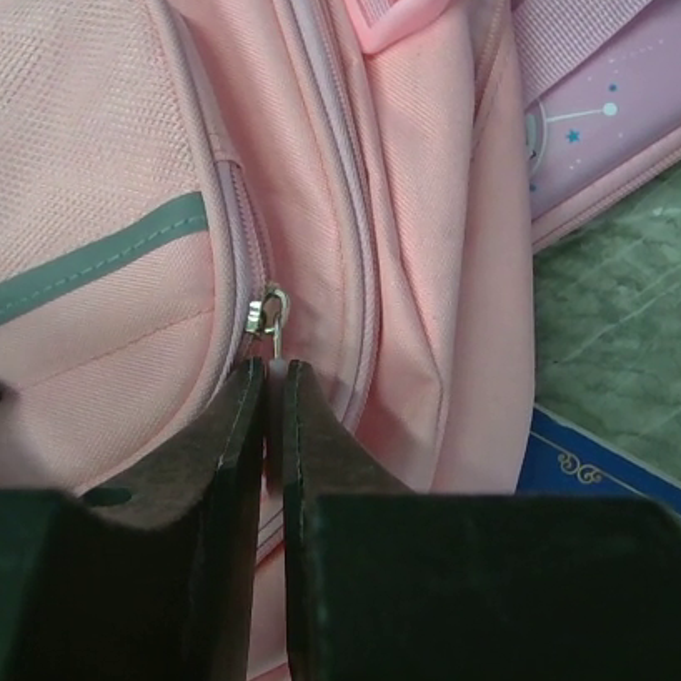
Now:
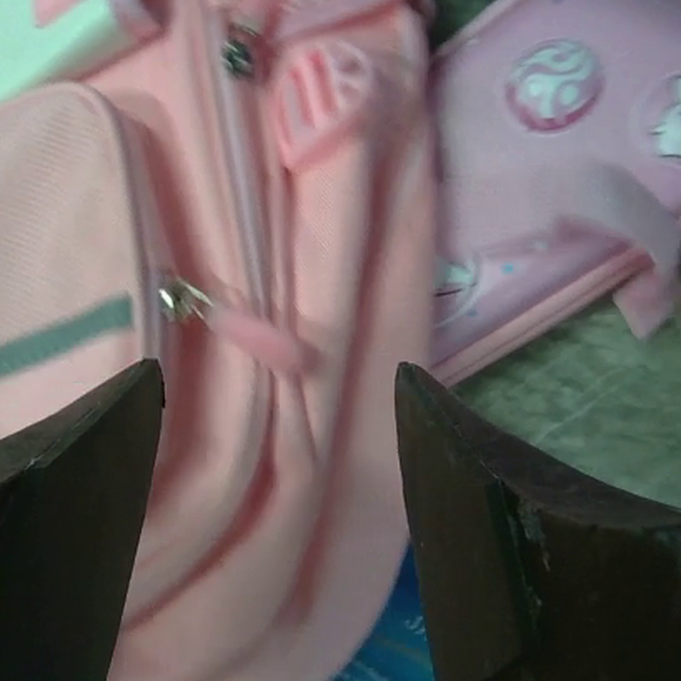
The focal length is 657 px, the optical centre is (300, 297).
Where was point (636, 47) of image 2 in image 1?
out of view
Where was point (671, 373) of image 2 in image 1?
out of view
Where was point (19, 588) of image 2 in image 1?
on the gripper
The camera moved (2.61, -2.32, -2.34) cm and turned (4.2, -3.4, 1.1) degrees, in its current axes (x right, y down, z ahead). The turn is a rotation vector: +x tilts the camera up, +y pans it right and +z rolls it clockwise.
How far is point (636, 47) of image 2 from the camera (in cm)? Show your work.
Same point in image 1: out of view, so can't triangulate
Depth by eye ≈ 20.4 cm
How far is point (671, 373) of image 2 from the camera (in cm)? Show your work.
Same point in image 1: out of view, so can't triangulate
Depth by eye ≈ 22.9 cm
